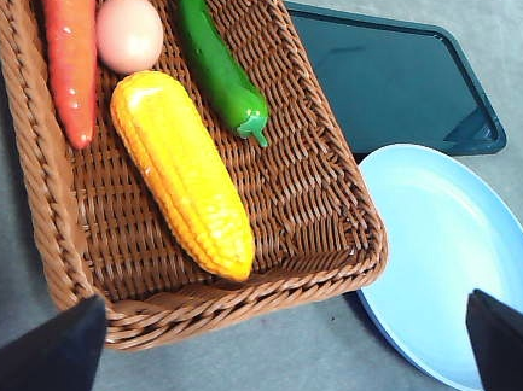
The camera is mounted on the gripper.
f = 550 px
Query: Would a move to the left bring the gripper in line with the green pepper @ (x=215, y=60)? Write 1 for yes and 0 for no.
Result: 1
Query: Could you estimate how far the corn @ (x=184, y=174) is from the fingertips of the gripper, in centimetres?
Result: 19.1 cm, roughly.
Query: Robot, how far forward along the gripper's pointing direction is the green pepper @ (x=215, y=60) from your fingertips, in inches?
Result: Something like 11.1 in.
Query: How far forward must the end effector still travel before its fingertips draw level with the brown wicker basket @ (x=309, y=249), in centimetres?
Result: 21.4 cm in the pointing direction.
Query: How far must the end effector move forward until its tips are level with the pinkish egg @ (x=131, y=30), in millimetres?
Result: Looks like 250 mm.
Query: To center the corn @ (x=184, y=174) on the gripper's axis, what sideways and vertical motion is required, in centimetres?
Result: It's 5.9 cm left and 3.4 cm down.
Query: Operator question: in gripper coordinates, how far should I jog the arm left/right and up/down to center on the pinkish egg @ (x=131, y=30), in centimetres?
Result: Move 10.0 cm left and 3.6 cm up.
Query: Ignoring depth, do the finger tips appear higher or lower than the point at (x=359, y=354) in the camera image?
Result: In the camera image, the finger tips appear higher than the point at (x=359, y=354).
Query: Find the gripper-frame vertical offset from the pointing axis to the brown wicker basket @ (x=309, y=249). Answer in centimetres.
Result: You'd move 10.0 cm down.
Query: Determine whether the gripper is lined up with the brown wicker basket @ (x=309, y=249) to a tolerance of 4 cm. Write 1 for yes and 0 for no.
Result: 0
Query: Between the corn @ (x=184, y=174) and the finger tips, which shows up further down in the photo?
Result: The finger tips are further down in the photo.
